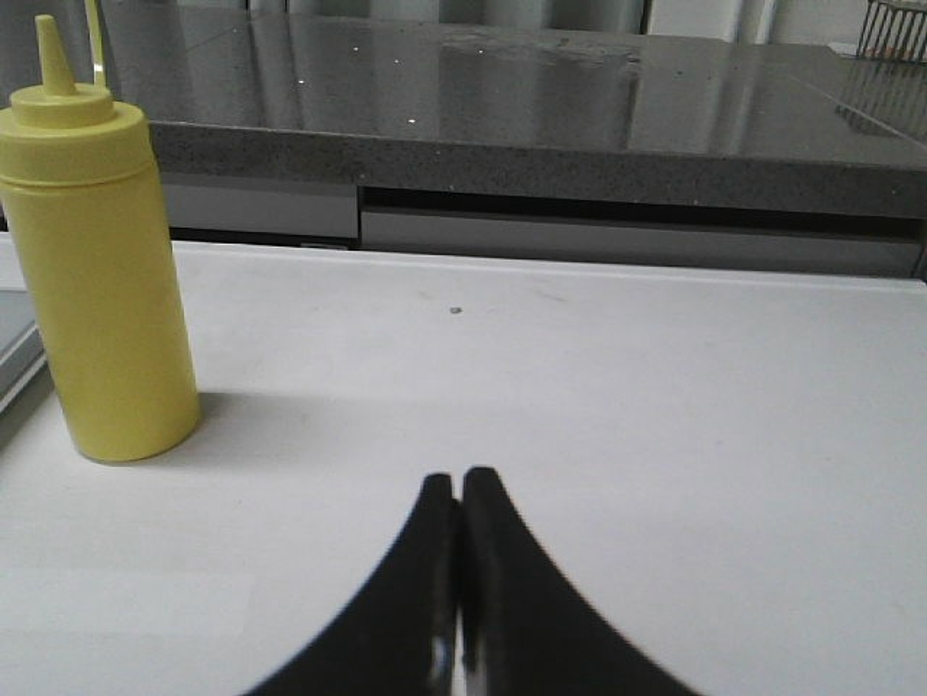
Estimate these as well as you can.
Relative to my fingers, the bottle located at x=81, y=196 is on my left.
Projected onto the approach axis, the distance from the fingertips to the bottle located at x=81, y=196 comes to 0.189 metres.
